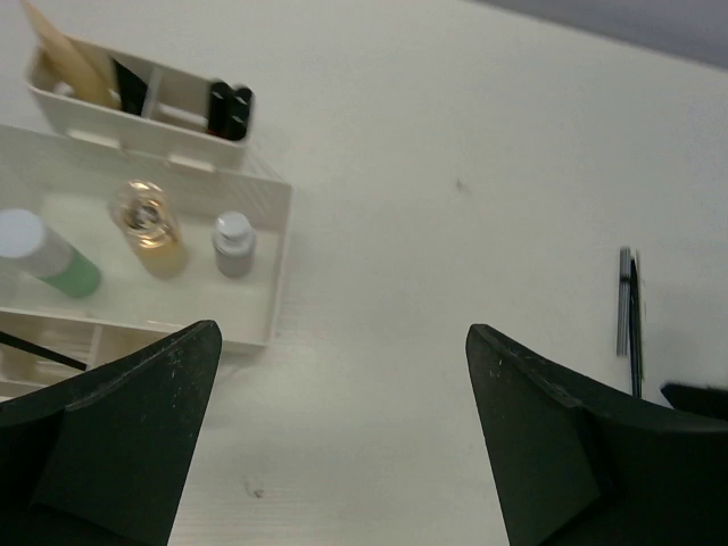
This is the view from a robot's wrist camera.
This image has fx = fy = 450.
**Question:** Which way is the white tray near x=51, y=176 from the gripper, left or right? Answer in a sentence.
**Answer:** To bring the tool in line with the white tray near x=51, y=176, nudge it left.

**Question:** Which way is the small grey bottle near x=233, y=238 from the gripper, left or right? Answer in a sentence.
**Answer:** To bring the tool in line with the small grey bottle near x=233, y=238, nudge it left.

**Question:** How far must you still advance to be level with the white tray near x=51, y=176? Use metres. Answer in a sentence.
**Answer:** The white tray near x=51, y=176 lies ahead of the gripper tips, along the gripper axis, by 0.189 metres.

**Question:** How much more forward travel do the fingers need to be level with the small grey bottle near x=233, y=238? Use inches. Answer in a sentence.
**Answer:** Depth-wise, along the approach, the small grey bottle near x=233, y=238 lies in front of the fingers by 5.1 inches.

